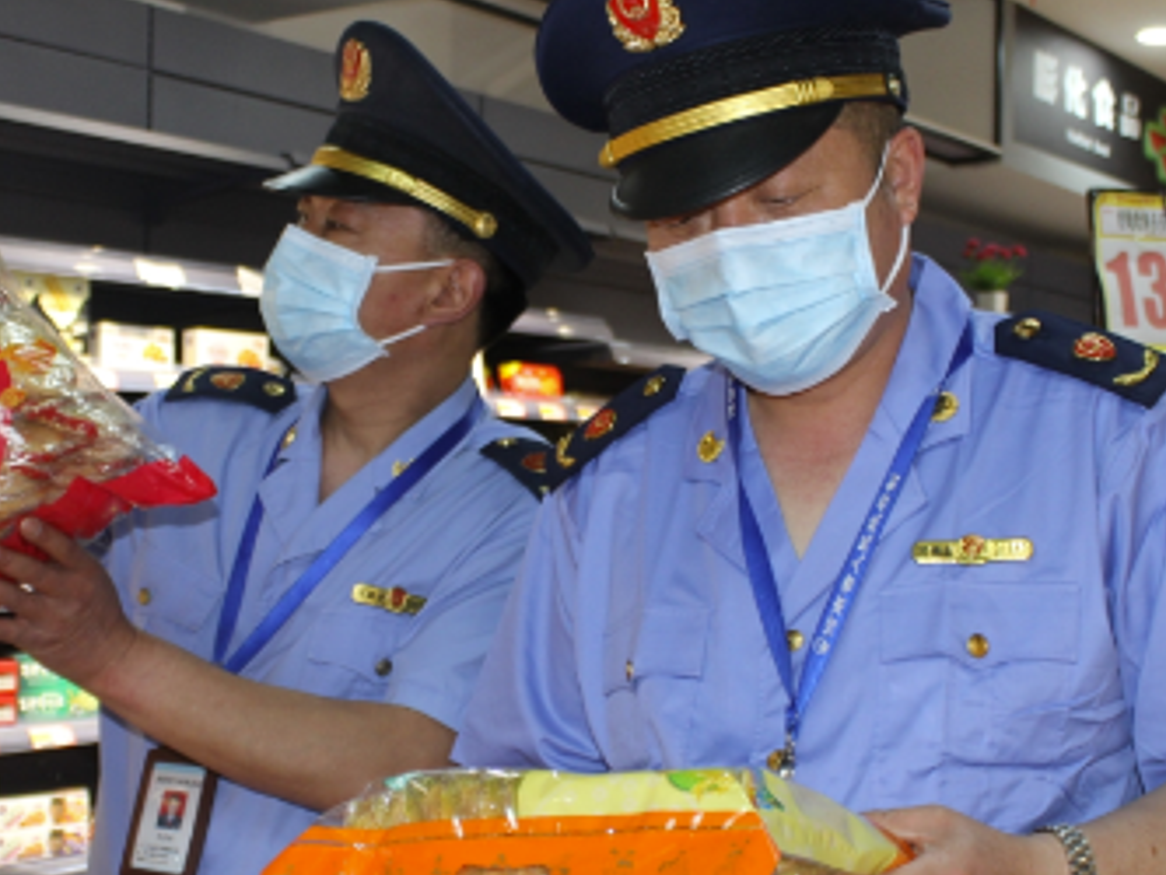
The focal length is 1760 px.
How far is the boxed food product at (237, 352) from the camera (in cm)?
499.4
